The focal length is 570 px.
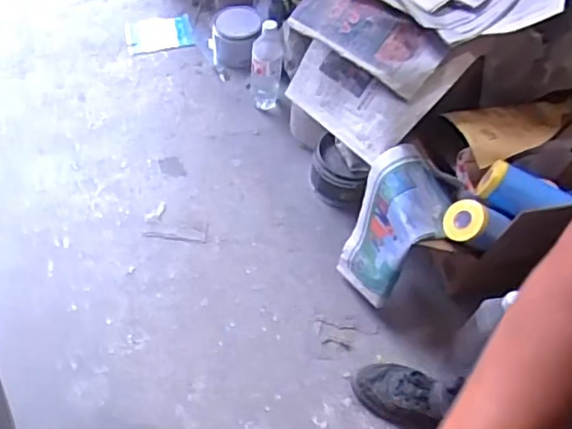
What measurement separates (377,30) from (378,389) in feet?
2.075

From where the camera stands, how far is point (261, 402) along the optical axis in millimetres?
1015

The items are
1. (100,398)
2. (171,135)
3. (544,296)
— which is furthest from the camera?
(171,135)

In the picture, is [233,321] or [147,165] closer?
[233,321]

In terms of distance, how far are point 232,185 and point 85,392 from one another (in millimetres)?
560

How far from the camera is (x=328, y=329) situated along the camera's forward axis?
110.9 centimetres

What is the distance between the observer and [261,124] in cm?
143.0

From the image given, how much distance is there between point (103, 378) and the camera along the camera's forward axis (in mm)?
1007

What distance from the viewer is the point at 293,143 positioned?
1406 mm

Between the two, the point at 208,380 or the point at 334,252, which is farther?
the point at 334,252

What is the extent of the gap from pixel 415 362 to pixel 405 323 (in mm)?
210

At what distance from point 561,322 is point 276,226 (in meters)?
0.882

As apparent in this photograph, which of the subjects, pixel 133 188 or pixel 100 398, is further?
pixel 133 188

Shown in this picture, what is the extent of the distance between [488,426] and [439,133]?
0.853m

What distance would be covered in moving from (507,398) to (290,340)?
2.402 ft

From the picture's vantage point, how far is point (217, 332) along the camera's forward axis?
108.6 cm

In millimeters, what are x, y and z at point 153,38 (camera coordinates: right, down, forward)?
(-384, -498, 1640)

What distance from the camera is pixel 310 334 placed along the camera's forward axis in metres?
1.103

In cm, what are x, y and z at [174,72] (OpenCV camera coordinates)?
(-29.6, -36.7, 150.4)

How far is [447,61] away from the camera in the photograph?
1072 mm

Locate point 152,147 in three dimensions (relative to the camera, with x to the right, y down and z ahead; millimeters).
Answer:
(-325, -160, 1361)

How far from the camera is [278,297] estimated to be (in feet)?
3.772

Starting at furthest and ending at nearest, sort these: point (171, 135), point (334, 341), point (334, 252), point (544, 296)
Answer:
point (171, 135) > point (334, 252) > point (334, 341) > point (544, 296)
